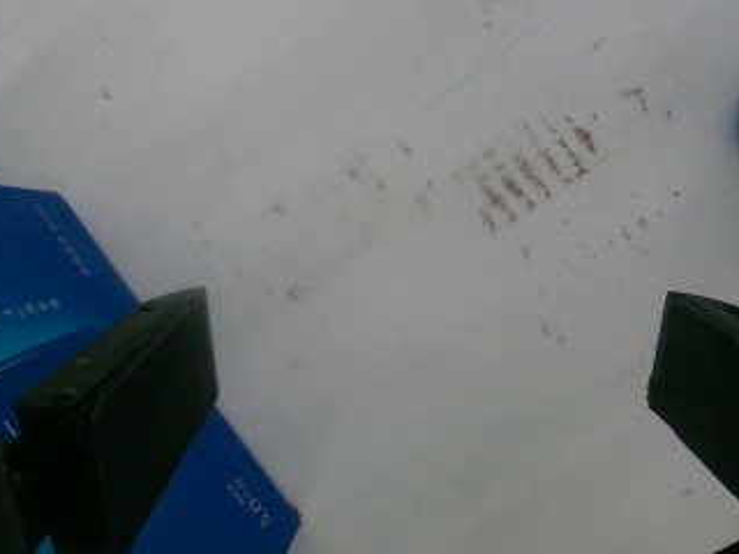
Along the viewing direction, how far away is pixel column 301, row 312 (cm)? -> The depth is 29.0 cm.
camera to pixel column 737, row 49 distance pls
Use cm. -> It's 24.9 cm away.
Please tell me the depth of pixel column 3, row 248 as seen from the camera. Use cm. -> The camera is 23.4 cm from pixel column 3, row 248.
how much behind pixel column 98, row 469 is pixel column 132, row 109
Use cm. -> The gap is 22.6 cm.
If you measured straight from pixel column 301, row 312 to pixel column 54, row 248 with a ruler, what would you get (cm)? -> 13.3 cm or so.
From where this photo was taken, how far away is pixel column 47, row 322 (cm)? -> The depth is 22.8 cm.
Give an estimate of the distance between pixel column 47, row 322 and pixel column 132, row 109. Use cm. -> Around 13.2 cm.
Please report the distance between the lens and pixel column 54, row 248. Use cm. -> Estimated at 26.5 cm.
